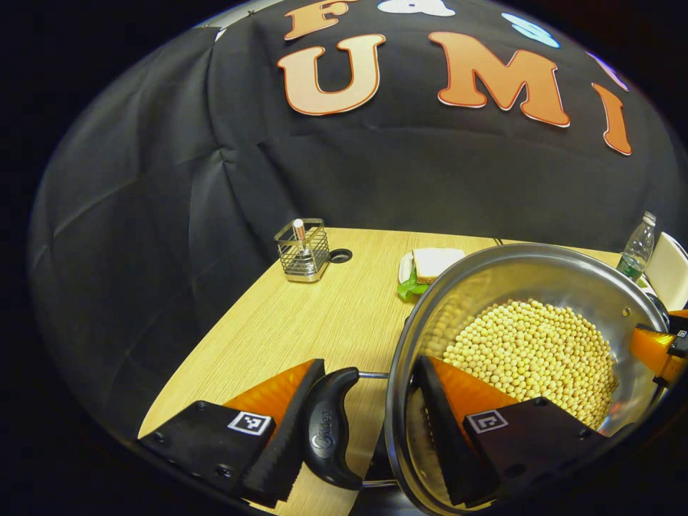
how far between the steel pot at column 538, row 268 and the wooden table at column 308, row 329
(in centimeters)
29.9 centimeters.

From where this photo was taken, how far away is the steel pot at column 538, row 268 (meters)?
0.155 meters.

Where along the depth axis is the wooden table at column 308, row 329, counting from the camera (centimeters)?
31.0 centimeters.

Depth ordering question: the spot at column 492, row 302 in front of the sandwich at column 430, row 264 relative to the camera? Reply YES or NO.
YES.

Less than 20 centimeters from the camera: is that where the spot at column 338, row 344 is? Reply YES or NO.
NO.

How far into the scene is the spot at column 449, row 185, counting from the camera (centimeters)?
49.1 centimeters.

